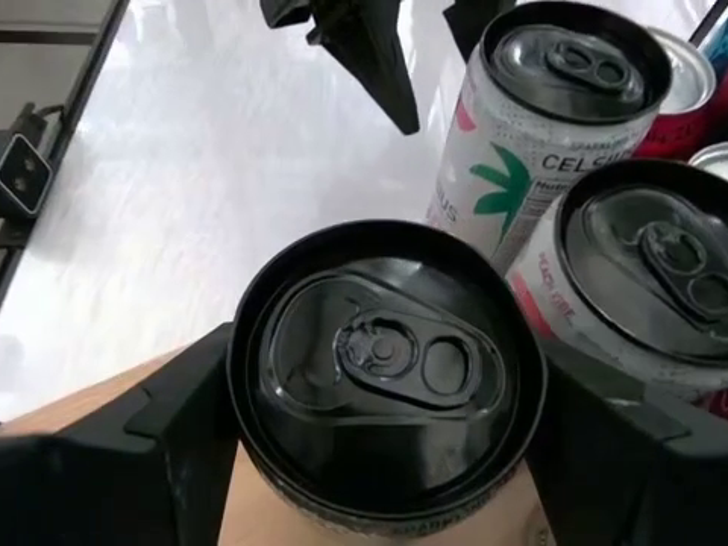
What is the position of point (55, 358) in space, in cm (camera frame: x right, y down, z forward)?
(-19.2, 5.3, 29.5)

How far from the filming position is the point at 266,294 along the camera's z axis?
0.317 feet

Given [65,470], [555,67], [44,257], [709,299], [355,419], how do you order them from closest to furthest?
[65,470], [355,419], [709,299], [555,67], [44,257]

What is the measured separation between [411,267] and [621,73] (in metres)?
0.100

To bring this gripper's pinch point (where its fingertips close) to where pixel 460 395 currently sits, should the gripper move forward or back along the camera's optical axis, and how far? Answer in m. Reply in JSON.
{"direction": "back", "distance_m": 0.019}

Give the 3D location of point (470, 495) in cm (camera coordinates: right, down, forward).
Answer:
(1.7, 3.7, 8.3)

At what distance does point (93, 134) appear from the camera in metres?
0.389

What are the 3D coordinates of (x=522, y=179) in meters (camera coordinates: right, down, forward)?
(0.048, -0.029, 0.157)

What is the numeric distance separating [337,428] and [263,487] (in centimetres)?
15.9

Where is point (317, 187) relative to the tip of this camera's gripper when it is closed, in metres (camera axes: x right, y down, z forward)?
(-0.038, -0.083, 0.263)

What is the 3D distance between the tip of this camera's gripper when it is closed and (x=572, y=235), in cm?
5.7

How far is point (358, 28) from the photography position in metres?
0.258

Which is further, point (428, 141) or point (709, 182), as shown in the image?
point (428, 141)

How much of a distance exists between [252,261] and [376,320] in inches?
10.09

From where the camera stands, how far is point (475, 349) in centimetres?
9.4

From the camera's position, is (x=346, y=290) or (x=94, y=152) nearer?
(x=346, y=290)

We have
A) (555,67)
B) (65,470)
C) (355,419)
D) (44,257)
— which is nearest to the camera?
(65,470)

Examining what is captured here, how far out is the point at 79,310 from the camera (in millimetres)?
312

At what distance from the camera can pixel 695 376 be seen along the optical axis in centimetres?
11.0

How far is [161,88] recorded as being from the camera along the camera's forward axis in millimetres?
419

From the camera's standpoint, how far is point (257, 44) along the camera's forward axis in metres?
0.454

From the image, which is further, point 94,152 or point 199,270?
point 94,152

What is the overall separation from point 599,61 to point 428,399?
0.397 feet

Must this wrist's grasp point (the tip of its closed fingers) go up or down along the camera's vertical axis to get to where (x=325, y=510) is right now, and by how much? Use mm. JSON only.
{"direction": "down", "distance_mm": 20}

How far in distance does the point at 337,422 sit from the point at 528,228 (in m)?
0.115

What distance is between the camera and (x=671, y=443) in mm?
67

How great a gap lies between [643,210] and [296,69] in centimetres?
37.7
